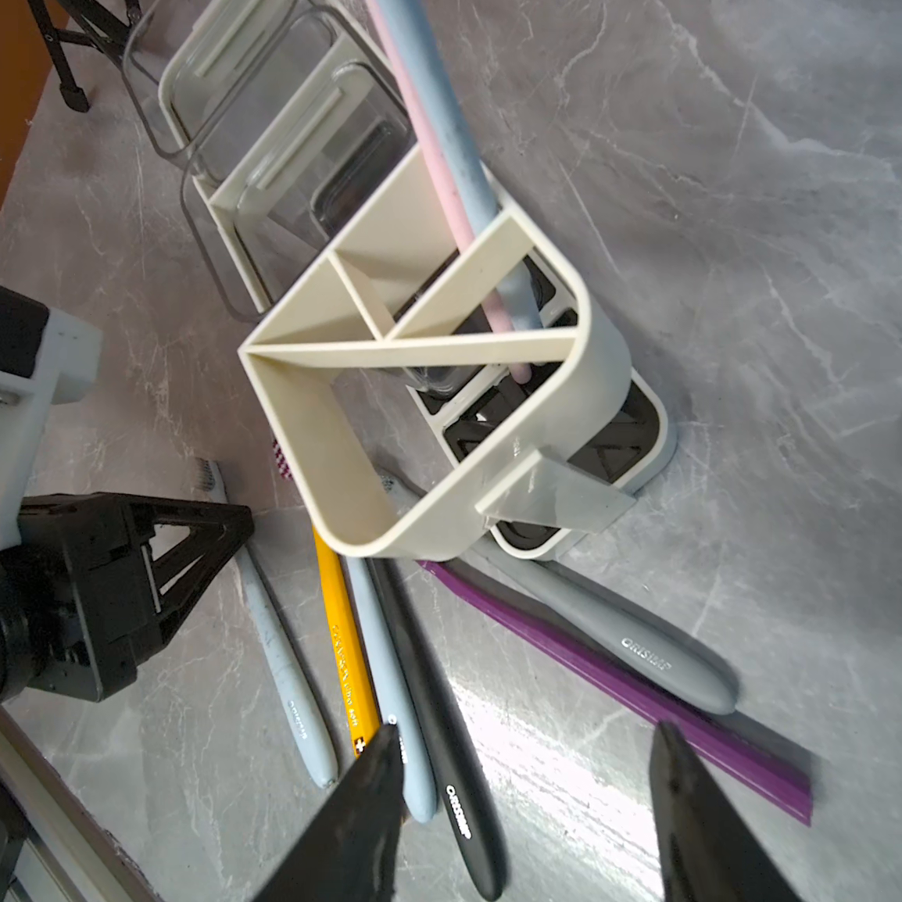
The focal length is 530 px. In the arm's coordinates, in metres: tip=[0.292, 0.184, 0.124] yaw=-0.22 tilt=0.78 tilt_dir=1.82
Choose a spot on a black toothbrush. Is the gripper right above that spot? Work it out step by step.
Black toothbrush: pixel (434, 709)
Going straight down, the gripper lands at: (648, 665)
Gap right in the picture ≈ -0.093 m
Gap up in the picture ≈ -0.024 m
Picture right, in the arm's axes = (cos(yaw), sin(yaw)) = (cos(-0.22), sin(-0.22)) = (0.976, -0.218)
Picture up, in the arm's axes = (-sin(yaw), cos(yaw)) = (0.218, 0.976)
Move = gap right × picture right + gap up × picture up = -0.093 × (0.976, -0.218) + (-0.024) × (0.218, 0.976) = (-0.096, -0.003) m
New position = tip + move = (0.292, 0.184) + (-0.096, -0.003) = (0.196, 0.181) m
Length of the move = √((-0.096)² + (-0.003)²) = 0.096 m
Lined up (within 0.02 m)? 0.096 ≥ 0.02, so no
